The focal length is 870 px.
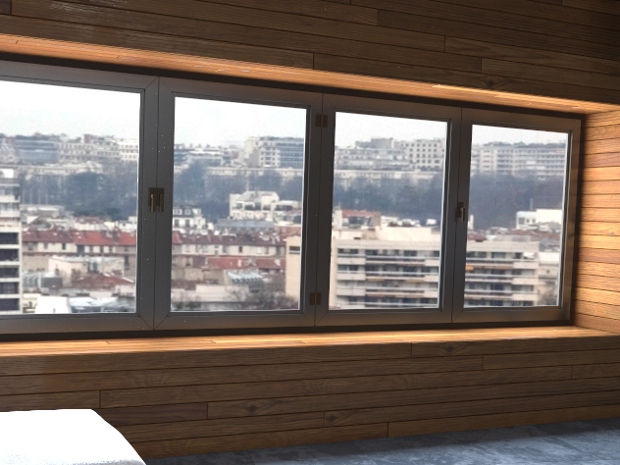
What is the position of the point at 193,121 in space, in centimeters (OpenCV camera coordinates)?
(-63, -60, 474)

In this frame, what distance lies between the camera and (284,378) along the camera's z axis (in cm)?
449

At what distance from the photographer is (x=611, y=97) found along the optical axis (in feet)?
17.6

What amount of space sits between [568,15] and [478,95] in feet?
2.32

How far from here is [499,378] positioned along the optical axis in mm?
5085

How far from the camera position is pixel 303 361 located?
4.54 m

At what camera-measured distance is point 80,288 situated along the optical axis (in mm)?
4505

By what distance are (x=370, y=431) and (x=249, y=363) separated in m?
0.83

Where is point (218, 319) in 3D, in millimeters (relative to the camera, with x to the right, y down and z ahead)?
(-509, 482, 4808)

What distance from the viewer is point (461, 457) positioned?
4.41 meters

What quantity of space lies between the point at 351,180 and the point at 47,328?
75.6 inches

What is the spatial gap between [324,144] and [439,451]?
6.04 feet

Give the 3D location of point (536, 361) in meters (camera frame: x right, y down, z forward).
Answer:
(1.36, 0.78, 5.20)

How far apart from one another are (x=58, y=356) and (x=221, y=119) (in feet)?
5.21

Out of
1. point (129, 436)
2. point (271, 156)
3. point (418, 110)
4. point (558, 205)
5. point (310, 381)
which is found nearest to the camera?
point (129, 436)

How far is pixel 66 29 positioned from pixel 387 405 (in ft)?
8.32

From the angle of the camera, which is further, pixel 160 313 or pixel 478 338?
pixel 478 338

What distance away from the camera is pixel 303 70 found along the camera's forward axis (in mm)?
4511

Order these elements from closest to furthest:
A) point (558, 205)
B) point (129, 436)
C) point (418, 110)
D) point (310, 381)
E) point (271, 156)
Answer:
point (129, 436) < point (310, 381) < point (271, 156) < point (418, 110) < point (558, 205)

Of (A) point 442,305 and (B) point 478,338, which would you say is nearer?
(B) point 478,338

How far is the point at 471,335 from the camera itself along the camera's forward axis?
517cm

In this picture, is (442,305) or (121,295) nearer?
(121,295)

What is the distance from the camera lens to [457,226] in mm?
5465
